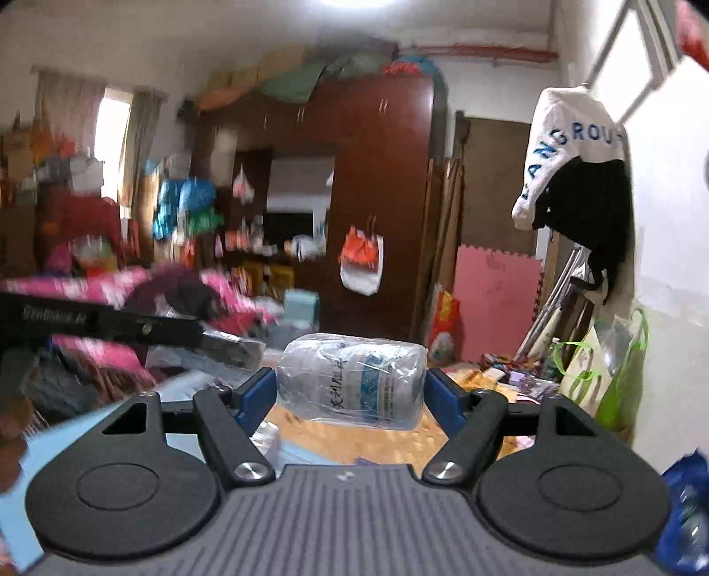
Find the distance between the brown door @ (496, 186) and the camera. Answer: ~2.48 m
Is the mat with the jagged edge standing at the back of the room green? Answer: No, that mat is pink.
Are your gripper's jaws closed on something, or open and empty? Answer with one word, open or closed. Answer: Closed
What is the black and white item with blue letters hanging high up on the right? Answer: It is a sweatshirt or jacket.
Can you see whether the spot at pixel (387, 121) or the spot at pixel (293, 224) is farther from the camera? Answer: The spot at pixel (293, 224)
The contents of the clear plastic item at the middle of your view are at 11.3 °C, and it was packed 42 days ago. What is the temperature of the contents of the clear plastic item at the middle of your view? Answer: The contents are at 11.3 °C.
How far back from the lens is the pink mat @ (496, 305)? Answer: ~2.51 m
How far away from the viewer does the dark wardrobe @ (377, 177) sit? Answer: ~2.39 m
